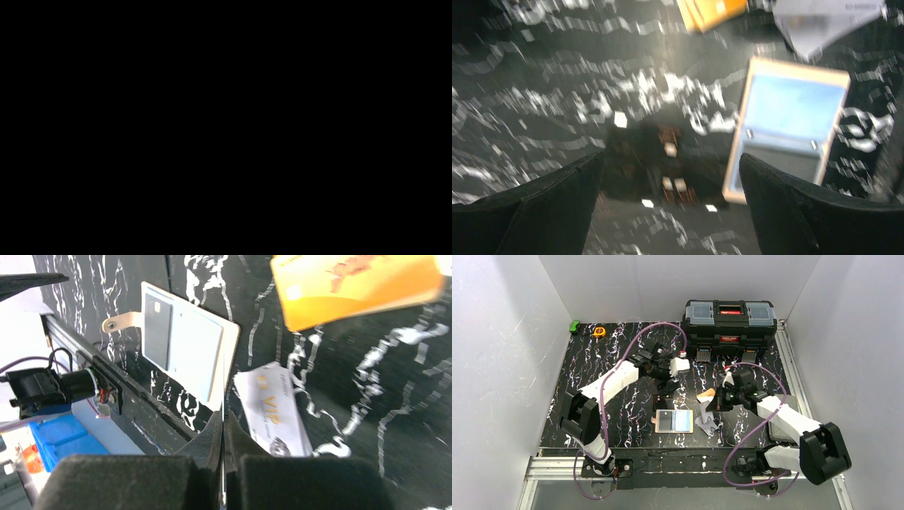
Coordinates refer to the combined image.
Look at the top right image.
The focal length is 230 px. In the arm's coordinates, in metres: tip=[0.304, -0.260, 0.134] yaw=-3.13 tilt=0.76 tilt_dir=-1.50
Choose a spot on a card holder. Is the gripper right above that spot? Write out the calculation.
Card holder: pixel (798, 66)
Where the gripper would land: (677, 133)
Gap right in the picture: about 0.131 m
Gap up in the picture: about 0.073 m
Picture right, in the arm's axes = (cos(yaw), sin(yaw)) = (cos(-3.13), sin(-3.13)) = (-1.000, -0.012)
Picture up, in the arm's axes = (-sin(yaw), cos(yaw)) = (0.012, -1.000)
Move = gap right * picture right + gap up * picture up = 0.131 * (-1.000, -0.012) + 0.073 * (0.012, -1.000) = (-0.130, -0.075) m
New position = tip + move = (0.304, -0.260) + (-0.130, -0.075) = (0.174, -0.335) m
Distance to move = sqrt((-0.130)^2 + (-0.075)^2) = 0.150 m
Lined up (within 0.02 m)? 0.150 >= 0.02, so no
